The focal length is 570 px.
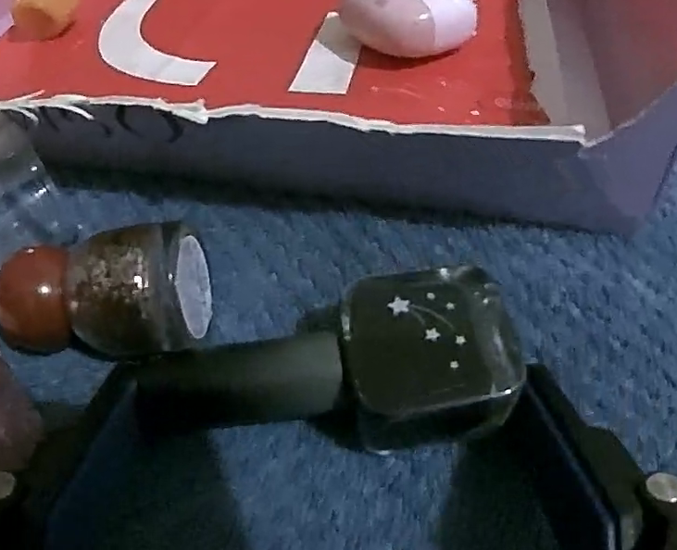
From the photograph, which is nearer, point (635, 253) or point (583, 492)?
point (583, 492)

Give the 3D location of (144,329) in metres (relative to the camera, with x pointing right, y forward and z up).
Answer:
(-0.042, 0.119, -0.012)

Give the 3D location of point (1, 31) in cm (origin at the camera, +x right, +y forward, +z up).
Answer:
(-18.4, 24.8, 12.9)

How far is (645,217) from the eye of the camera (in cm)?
14.2

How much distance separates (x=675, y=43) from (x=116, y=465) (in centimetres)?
15.7

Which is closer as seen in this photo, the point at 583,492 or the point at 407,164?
the point at 583,492

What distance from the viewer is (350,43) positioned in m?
0.21

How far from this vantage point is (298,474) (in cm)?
11.6

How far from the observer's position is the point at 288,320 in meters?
0.14

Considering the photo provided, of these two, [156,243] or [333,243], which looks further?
[333,243]

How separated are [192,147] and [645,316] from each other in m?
0.13

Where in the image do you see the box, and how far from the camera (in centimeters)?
(652, 175), 12.7 centimeters

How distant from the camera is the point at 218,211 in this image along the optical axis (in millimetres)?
162

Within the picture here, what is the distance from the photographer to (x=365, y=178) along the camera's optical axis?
5.71 inches

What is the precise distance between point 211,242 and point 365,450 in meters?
0.07

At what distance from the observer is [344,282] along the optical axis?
0.14 meters

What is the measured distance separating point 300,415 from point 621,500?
0.06 metres

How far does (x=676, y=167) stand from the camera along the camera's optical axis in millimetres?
165
